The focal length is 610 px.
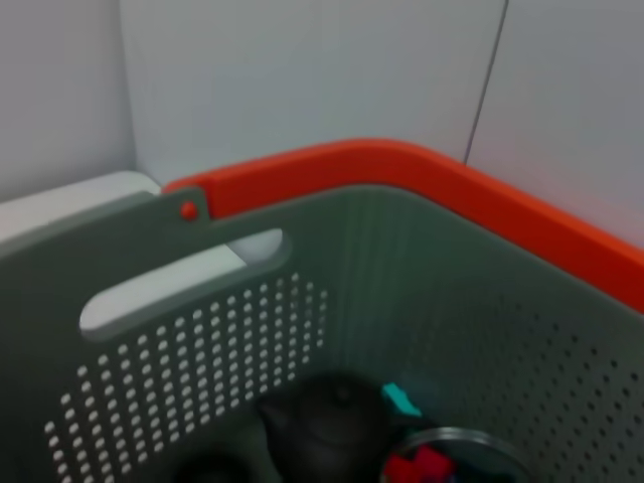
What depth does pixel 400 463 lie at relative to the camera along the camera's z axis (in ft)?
1.187

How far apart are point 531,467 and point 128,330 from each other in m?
0.231

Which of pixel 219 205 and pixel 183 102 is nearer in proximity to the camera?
pixel 219 205

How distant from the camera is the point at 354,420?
34.9cm

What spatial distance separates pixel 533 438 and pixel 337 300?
0.132m

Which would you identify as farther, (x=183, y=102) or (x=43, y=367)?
(x=183, y=102)

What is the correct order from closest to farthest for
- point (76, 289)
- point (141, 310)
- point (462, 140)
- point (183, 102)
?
point (76, 289), point (141, 310), point (462, 140), point (183, 102)

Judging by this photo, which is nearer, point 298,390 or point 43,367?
point 43,367

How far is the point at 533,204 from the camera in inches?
11.24

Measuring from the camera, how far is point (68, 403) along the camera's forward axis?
0.282 meters

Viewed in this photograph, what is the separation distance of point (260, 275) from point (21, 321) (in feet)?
0.394

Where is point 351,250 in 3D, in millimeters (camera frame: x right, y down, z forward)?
(13, 4, 348)

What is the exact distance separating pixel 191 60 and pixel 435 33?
0.252 metres

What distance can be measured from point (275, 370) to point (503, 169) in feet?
0.585

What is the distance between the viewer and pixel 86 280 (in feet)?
0.831

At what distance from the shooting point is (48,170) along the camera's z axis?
2.003 feet

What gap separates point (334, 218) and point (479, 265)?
8.0cm

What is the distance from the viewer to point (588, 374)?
0.290 meters

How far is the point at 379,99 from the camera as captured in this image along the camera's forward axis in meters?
0.401

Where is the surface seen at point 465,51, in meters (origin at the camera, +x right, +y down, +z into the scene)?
(0.078, -0.109, 0.347)

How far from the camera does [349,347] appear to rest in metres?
0.391

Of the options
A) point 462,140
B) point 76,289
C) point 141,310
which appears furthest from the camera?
point 462,140

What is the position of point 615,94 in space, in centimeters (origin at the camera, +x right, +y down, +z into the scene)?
(13.0, -6.8, 27.8)
